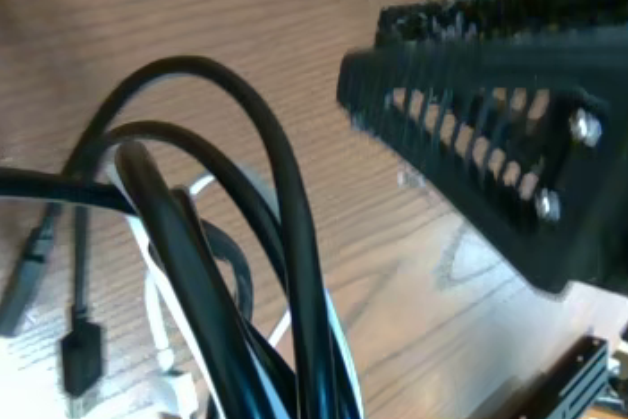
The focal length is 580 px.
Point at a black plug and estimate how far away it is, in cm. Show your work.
Location: (20, 292)
Edge pixels: (0, 336), (48, 229)
Span in the image = √((48 − 0)² + (336 − 229)²) = 117 px
True span ≈ 4.4 cm
Depth = focal length × true span ÷ span in the image = 580 × 4.4 ÷ 117 = 21.8 cm
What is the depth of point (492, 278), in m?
0.453
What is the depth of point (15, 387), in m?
0.226
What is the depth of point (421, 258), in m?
0.387
